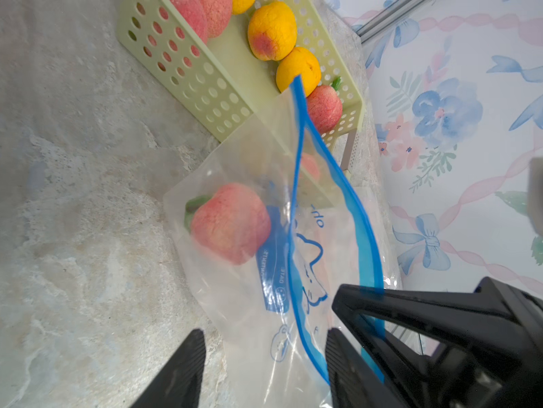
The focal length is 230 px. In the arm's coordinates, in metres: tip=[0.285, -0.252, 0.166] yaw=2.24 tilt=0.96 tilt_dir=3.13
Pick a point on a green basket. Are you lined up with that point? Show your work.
Green basket: at (218, 80)
Where the gripper would land if lowered vertically: (153, 296)
Gap right in the image ≈ 0.012 m
Gap up in the image ≈ 0.170 m
Image right, in the arm's axes = (cos(yaw), sin(yaw)) = (cos(2.24), sin(2.24)) = (-0.620, 0.784)
Image up, in the arm's axes = (-sin(yaw), cos(yaw)) = (-0.784, -0.620)
Move = gap right × image right + gap up × image up = 0.012 × (-0.620, 0.784) + 0.170 × (-0.784, -0.620) = (-0.141, -0.096) m
Goal = tip + move = (0.285, -0.252) + (-0.141, -0.096) = (0.144, -0.348) m
Length of the move = √((-0.141)² + (-0.096)²) = 0.171 m
Lined up (within 0.02 m)? 0.171 ≥ 0.02, so no
